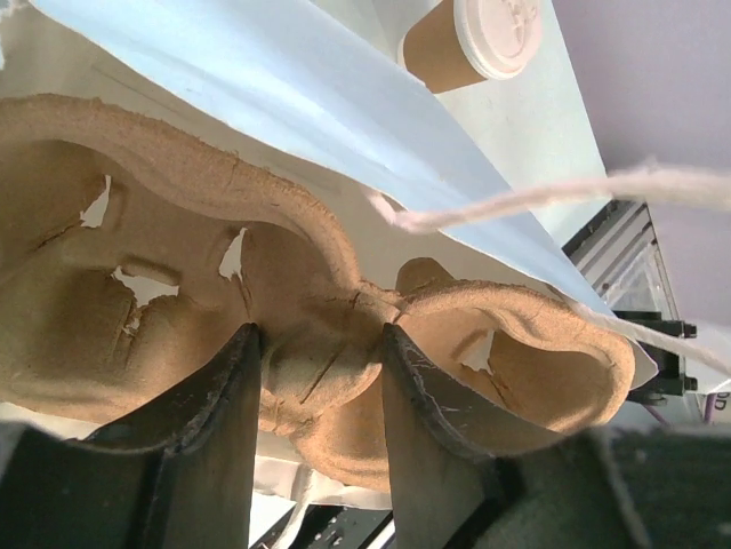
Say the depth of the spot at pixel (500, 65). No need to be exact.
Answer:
41 centimeters.
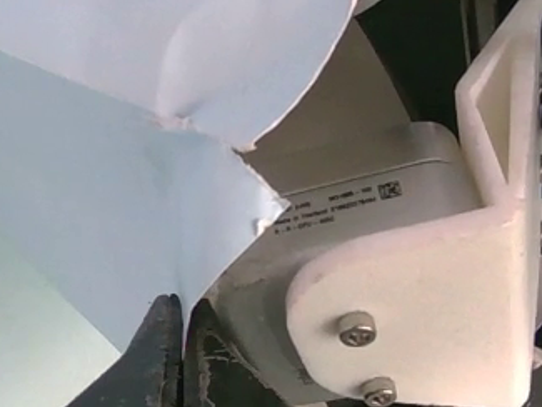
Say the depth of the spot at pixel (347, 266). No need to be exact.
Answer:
10 centimeters.
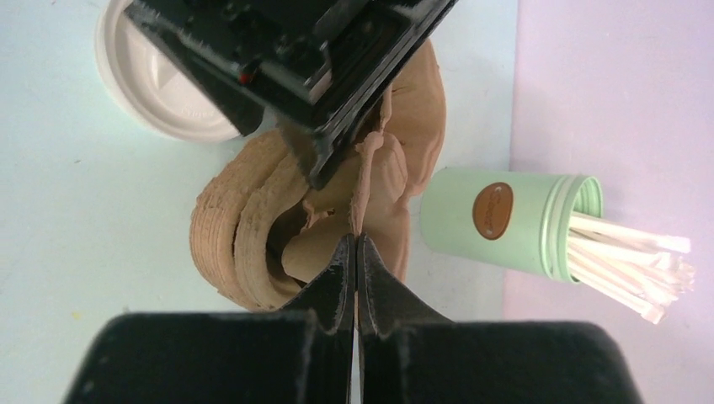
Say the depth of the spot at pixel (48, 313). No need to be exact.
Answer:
20 centimeters.
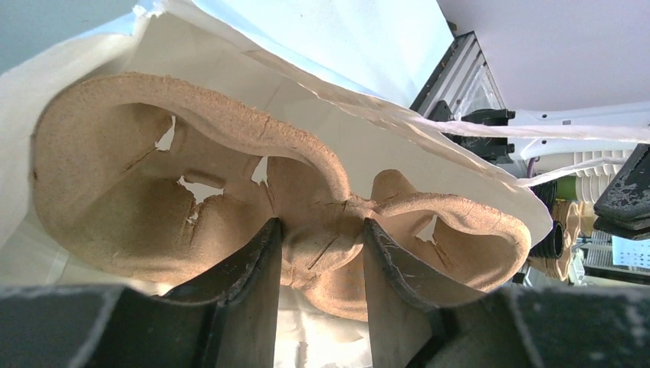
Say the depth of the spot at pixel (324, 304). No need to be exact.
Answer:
18 centimeters.
